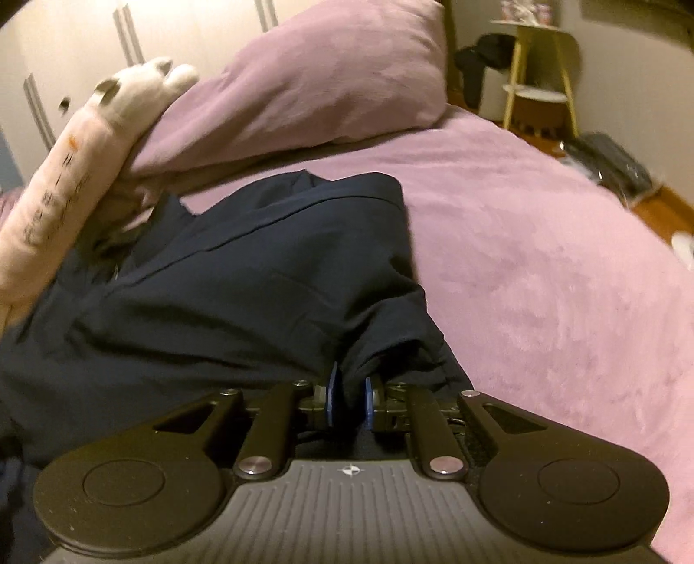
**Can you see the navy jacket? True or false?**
true

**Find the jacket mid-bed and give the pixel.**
(542, 269)

